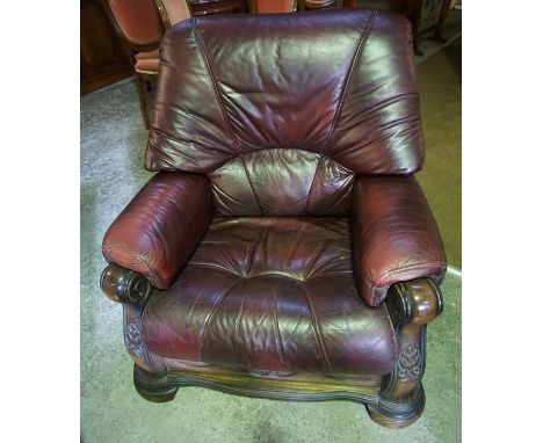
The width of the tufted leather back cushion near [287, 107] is 0.8 m.
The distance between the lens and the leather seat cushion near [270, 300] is 1.4 m.
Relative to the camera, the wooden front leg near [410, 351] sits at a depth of 1.4 m.
